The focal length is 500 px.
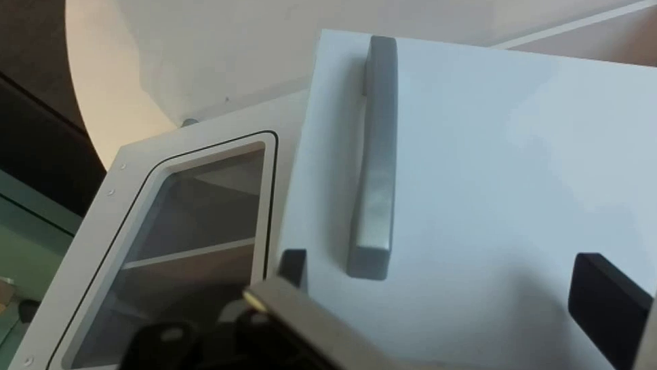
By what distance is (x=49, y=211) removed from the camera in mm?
1489

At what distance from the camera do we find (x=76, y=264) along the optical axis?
1.356ft

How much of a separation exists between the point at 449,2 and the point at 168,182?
29.4cm

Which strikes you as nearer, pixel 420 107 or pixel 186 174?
pixel 420 107

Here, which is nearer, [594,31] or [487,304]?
[487,304]

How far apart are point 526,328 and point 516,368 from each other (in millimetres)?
15

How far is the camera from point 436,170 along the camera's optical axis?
20.9 centimetres

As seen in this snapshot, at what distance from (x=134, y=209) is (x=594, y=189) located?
0.36 meters

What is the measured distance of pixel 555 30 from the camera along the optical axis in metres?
0.37

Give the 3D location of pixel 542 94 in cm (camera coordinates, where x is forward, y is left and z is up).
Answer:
(23.7, -10.3, 4.4)

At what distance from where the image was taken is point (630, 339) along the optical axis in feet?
0.42

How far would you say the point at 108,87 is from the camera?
540mm

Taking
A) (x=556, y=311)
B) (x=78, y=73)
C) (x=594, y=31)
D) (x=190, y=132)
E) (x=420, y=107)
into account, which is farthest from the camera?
(x=78, y=73)

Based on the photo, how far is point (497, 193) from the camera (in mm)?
201

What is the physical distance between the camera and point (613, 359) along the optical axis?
135 millimetres

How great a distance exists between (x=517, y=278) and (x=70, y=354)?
1.029 ft

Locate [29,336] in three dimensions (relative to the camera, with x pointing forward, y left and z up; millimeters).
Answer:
(377, 223, -113)

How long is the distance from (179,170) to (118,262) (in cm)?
9.7

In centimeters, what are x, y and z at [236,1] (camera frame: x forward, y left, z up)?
(45.3, 8.2, 16.4)

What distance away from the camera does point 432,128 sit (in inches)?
8.82

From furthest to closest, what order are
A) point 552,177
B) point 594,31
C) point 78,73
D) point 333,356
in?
point 78,73 > point 594,31 > point 552,177 > point 333,356

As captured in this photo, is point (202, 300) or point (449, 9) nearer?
point (202, 300)

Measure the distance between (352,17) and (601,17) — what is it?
202 millimetres
